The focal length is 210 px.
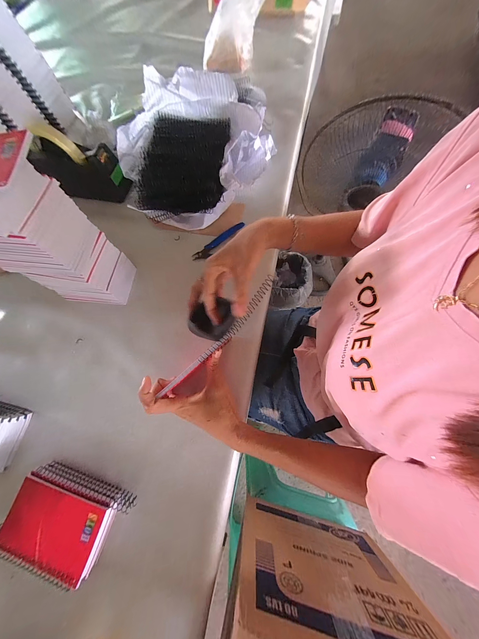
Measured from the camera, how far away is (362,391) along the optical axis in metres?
0.22

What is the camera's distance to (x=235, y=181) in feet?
1.36

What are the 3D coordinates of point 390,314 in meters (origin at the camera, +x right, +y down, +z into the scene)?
(0.150, -0.005, 0.210)

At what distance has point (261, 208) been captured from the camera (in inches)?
18.13

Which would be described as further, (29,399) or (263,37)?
(263,37)

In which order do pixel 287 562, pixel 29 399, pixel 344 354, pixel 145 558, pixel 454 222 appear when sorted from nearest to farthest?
1. pixel 454 222
2. pixel 344 354
3. pixel 145 558
4. pixel 287 562
5. pixel 29 399

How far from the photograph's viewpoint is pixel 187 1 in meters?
0.72

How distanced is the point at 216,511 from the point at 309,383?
0.24 m

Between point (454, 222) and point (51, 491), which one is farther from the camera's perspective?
point (51, 491)

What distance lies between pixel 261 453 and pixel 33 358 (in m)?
0.44

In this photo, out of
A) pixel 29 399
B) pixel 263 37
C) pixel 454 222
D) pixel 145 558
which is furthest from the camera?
pixel 263 37

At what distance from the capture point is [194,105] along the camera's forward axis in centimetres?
43.5

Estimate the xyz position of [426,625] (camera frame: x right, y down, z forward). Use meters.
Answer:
(0.245, 0.400, 0.279)

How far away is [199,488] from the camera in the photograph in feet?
1.03

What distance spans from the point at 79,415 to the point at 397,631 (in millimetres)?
521

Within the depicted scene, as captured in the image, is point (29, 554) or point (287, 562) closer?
point (29, 554)

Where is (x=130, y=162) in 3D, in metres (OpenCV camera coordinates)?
(-0.231, -0.333, 0.451)

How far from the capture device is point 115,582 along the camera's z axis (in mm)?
277

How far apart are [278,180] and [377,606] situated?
0.73 metres

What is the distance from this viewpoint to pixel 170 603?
26.8 centimetres

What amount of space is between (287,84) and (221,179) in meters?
0.41

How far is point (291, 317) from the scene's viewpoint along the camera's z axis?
0.56 m

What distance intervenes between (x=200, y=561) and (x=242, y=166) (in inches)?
26.10
